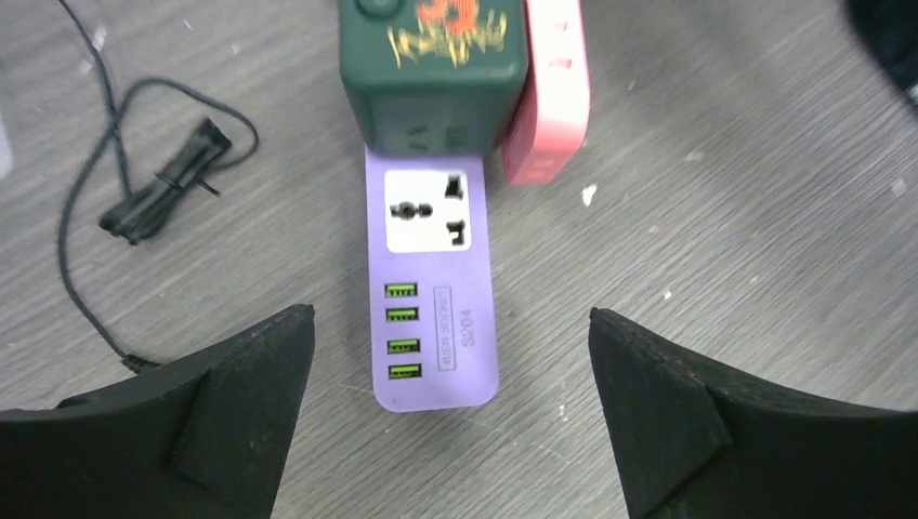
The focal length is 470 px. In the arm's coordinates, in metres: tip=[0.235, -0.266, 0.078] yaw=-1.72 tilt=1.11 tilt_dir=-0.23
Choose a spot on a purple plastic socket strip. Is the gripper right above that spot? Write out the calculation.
Purple plastic socket strip: at (436, 358)
Going straight down, the gripper lands at: (439, 327)
Offset right in the image ≈ -0.001 m
Offset up in the image ≈ -0.011 m
Image right, in the arm's axes = (cos(yaw), sin(yaw)) = (cos(-1.72), sin(-1.72)) = (-0.149, -0.989)
Image up, in the arm's axes = (-sin(yaw), cos(yaw)) = (0.989, -0.149)
Move = offset right × image right + offset up × image up = -0.001 × (-0.149, -0.989) + (-0.011) × (0.989, -0.149) = (-0.011, 0.003) m
New position = tip + move = (0.235, -0.266) + (-0.011, 0.003) = (0.224, -0.263) m
Distance to move = √((-0.011)² + 0.003²) = 0.011 m
Lined up (within 0.02 m)? 0.011 < 0.02, so yes
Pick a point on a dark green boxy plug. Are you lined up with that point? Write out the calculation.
Dark green boxy plug: at (433, 65)
Going straight down, the gripper lands at: (439, 327)
Offset right in the image ≈ -0.009 m
Offset up in the image ≈ 0.069 m
Image right, in the arm's axes = (cos(yaw), sin(yaw)) = (cos(-1.72), sin(-1.72)) = (-0.149, -0.989)
Image up, in the arm's axes = (-sin(yaw), cos(yaw)) = (0.989, -0.149)
Move = offset right × image right + offset up × image up = -0.009 × (-0.149, -0.989) + 0.069 × (0.989, -0.149) = (0.070, -0.001) m
New position = tip + move = (0.235, -0.266) + (0.070, -0.001) = (0.305, -0.267) m
Distance to move = √(0.070² + (-0.001)²) = 0.070 m
Lined up (within 0.02 m)? 0.070 ≥ 0.02, so no
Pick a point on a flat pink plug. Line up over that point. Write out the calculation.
Flat pink plug: at (552, 97)
Going straight down, the gripper lands at: (439, 327)
Offset right in the image ≈ 0.027 m
Offset up in the image ≈ 0.064 m
Image right, in the arm's axes = (cos(yaw), sin(yaw)) = (cos(-1.72), sin(-1.72)) = (-0.149, -0.989)
Image up, in the arm's axes = (-sin(yaw), cos(yaw)) = (0.989, -0.149)
Move = offset right × image right + offset up × image up = 0.027 × (-0.149, -0.989) + 0.064 × (0.989, -0.149) = (0.059, -0.036) m
New position = tip + move = (0.235, -0.266) + (0.059, -0.036) = (0.294, -0.302) m
Distance to move = √(0.059² + (-0.036)²) = 0.069 m
Lined up to begin with (within 0.02 m)? 0.069 ≥ 0.02, so no
